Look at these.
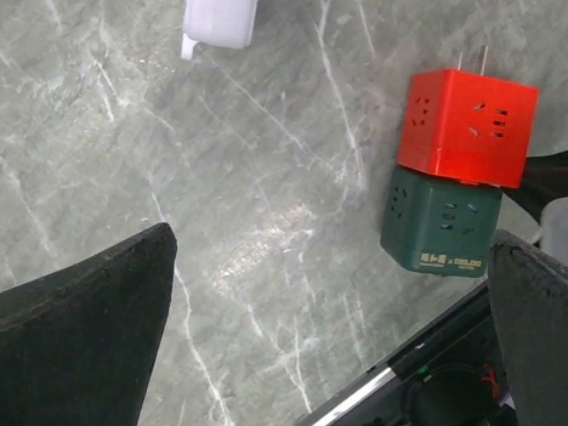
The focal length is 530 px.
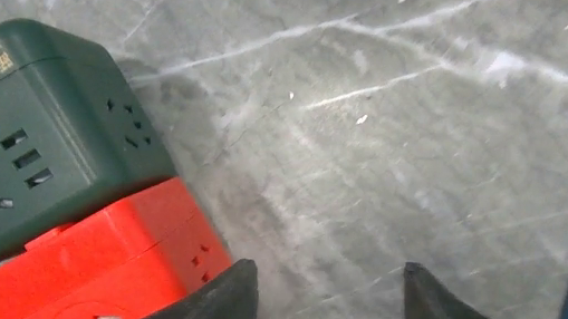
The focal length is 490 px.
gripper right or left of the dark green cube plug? right
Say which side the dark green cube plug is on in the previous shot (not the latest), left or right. right
